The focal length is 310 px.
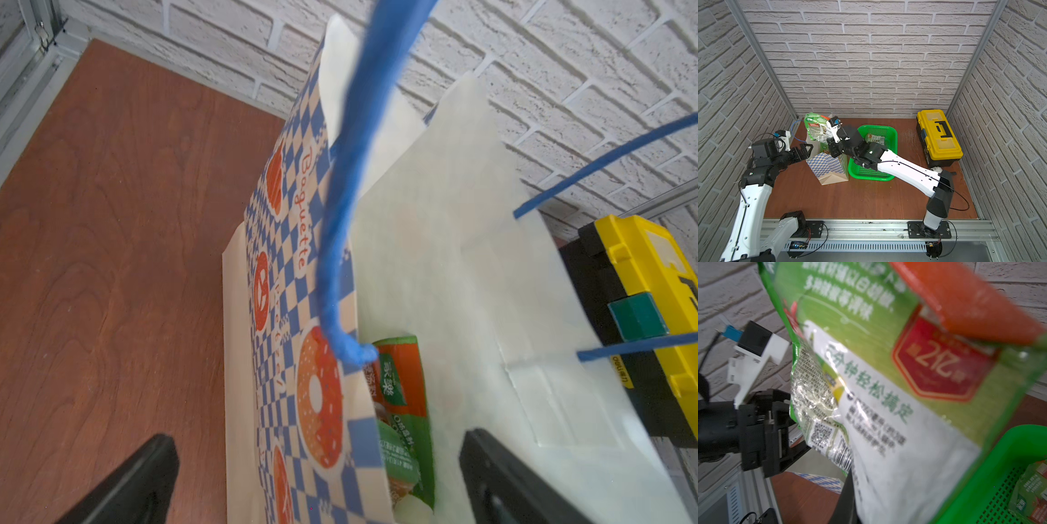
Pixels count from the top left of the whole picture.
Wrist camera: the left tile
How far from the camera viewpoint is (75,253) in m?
0.283

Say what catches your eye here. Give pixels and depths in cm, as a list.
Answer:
- bagged packet (405, 411): 27.2 cm

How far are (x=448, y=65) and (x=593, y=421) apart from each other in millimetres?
492

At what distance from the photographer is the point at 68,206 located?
296mm

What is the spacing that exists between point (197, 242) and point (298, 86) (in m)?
0.305

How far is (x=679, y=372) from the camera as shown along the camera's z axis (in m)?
0.488

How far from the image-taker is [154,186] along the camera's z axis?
0.349 m

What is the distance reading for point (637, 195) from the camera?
76.4 cm

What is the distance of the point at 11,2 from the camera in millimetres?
339

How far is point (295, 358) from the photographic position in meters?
0.135

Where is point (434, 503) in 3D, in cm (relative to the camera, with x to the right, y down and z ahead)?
(6.3, 17.2, 23.8)

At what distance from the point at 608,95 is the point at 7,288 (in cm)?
83.3

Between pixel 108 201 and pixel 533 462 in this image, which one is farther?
pixel 108 201

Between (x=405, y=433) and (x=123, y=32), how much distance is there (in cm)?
60.5

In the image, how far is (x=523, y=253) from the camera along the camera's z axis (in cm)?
18.1

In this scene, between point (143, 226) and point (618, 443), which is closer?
point (618, 443)

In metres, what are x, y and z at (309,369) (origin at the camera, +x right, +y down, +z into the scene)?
(-0.016, 0.040, 0.120)
